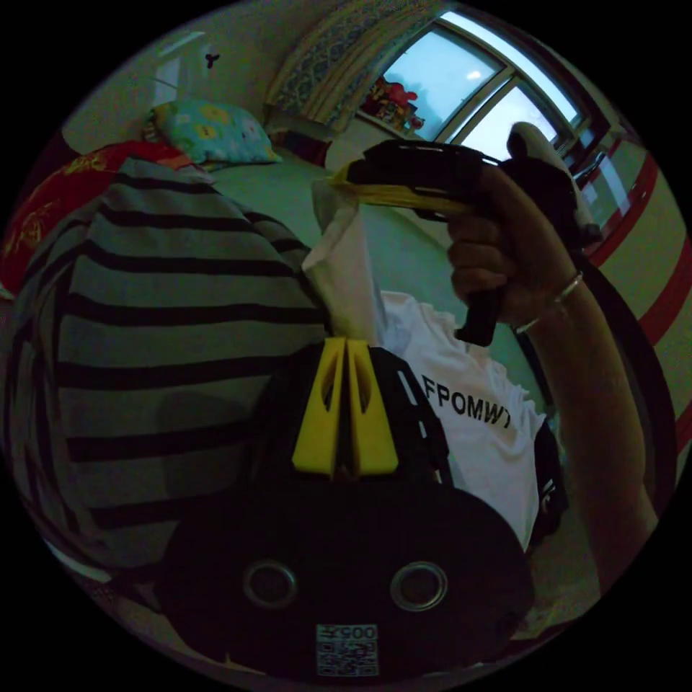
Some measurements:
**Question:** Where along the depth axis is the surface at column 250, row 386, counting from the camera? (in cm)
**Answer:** 16.9 centimeters.

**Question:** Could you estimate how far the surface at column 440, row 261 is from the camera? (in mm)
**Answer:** 1372 millimeters.

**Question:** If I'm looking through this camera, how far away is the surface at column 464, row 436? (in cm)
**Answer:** 46.8 centimeters.

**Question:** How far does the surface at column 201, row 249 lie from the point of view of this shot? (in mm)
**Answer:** 156 millimeters.

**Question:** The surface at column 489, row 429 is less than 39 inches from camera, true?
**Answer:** Yes.

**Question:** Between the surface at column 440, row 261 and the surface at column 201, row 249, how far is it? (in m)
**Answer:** 1.599 meters.

